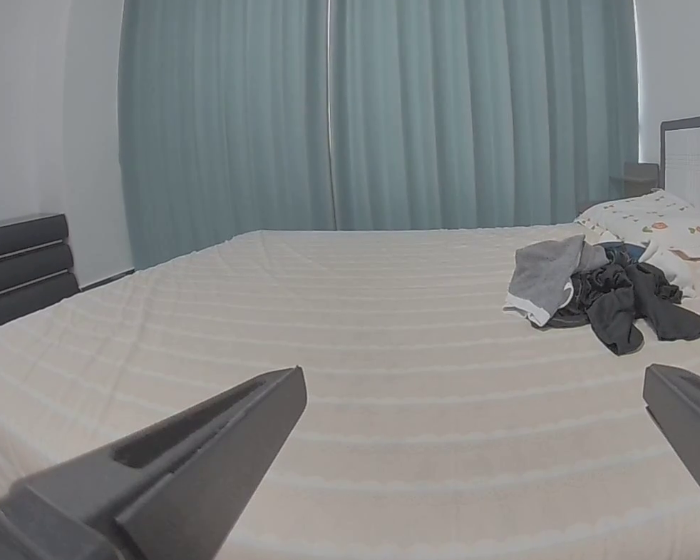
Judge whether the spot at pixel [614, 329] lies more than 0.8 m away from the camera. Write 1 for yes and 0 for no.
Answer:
0
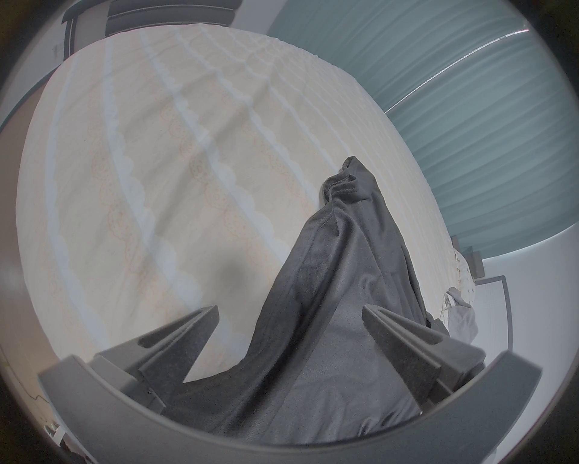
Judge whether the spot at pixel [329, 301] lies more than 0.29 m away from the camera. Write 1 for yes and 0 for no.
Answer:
0
